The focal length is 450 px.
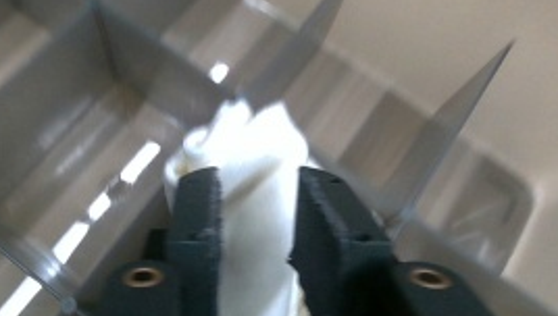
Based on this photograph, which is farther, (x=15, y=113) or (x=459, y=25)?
(x=459, y=25)

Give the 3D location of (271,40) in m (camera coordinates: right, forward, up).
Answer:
(-0.004, 0.206, 0.053)

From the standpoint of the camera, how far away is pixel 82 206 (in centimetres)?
16.6

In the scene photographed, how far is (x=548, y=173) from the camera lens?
197 millimetres

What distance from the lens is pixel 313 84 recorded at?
0.201 metres

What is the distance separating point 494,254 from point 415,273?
0.134 m

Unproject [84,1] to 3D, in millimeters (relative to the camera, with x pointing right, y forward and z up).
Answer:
(-66, 147, 53)

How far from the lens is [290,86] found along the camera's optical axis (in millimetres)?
199

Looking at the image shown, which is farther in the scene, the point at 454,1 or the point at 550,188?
the point at 550,188

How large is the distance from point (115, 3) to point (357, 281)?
130 millimetres

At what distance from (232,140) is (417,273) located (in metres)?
0.068

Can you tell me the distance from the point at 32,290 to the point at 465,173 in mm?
177

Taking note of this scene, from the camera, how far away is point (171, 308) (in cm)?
5.9

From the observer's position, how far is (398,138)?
199 millimetres

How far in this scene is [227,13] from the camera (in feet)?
0.680

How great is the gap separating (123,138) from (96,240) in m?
0.043

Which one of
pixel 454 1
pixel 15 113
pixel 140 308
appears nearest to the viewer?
pixel 140 308

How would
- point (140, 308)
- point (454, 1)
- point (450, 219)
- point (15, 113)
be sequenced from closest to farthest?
1. point (140, 308)
2. point (15, 113)
3. point (454, 1)
4. point (450, 219)

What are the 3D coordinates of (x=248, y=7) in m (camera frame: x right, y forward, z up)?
(-0.015, 0.210, 0.069)

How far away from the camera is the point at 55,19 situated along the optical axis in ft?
0.569

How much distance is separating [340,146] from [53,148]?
117 mm

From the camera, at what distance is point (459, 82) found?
18.6 centimetres
